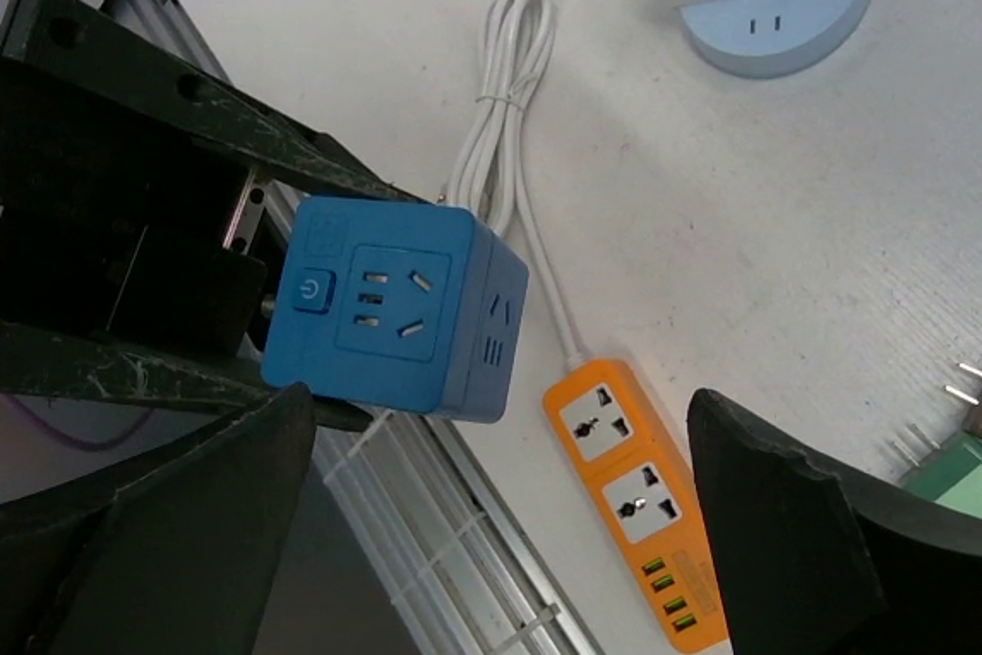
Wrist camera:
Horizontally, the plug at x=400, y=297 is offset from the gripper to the left.
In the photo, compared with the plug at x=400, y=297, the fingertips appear lower.
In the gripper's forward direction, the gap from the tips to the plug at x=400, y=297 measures 4.4 centimeters.
